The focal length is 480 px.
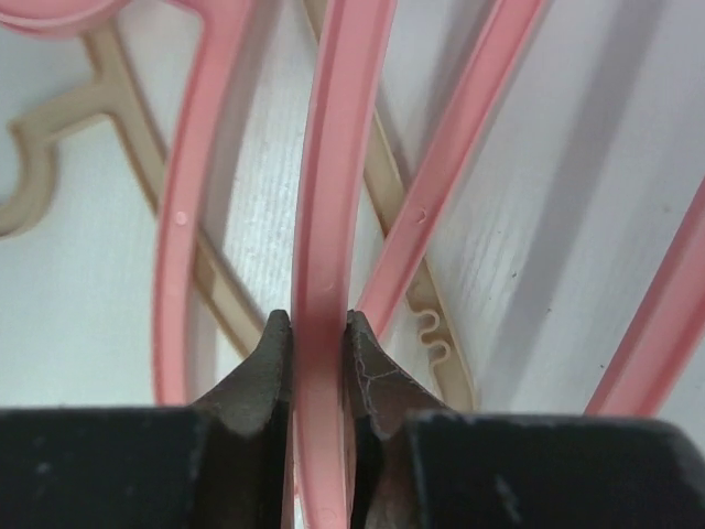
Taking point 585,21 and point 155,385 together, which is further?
point 155,385

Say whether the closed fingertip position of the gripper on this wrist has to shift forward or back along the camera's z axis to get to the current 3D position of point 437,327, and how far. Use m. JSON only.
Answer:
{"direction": "forward", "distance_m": 0.055}

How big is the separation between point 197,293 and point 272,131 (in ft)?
0.264

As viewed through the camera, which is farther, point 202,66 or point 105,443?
point 202,66

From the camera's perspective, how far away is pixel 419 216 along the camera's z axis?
193mm

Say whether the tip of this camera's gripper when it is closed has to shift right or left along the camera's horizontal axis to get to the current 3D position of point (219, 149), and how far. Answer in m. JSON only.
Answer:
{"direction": "left", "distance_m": 0.048}

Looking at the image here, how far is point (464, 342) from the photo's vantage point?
0.207 m

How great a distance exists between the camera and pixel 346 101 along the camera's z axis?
4.48 inches

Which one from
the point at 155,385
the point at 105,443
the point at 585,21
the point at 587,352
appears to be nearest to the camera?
the point at 105,443

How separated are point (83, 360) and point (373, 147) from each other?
182mm

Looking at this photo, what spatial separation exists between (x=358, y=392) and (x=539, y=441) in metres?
0.055

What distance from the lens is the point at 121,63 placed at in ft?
0.660

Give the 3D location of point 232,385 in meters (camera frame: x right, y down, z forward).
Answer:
(-0.022, 0.022, 0.087)

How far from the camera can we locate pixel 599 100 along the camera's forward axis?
18.2cm

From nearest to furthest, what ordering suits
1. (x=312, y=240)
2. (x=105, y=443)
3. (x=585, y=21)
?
(x=105, y=443)
(x=312, y=240)
(x=585, y=21)

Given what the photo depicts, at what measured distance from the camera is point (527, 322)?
7.99 inches

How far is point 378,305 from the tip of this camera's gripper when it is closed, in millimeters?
56

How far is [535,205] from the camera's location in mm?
193

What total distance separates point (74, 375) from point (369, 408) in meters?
0.224

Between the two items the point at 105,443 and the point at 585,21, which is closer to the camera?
the point at 105,443

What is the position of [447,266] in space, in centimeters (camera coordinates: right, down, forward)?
(4.0, 0.1, 20.2)

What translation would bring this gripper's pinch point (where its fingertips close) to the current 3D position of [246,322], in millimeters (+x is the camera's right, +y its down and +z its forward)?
(-39, 9, 67)

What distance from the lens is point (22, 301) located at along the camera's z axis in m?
0.235

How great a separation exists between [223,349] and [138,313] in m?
0.047

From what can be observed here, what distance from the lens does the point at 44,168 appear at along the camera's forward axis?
216 millimetres

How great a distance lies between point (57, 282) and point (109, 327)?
3.5cm

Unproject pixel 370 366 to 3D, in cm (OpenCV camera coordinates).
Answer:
(0.4, 2.1, 9.7)
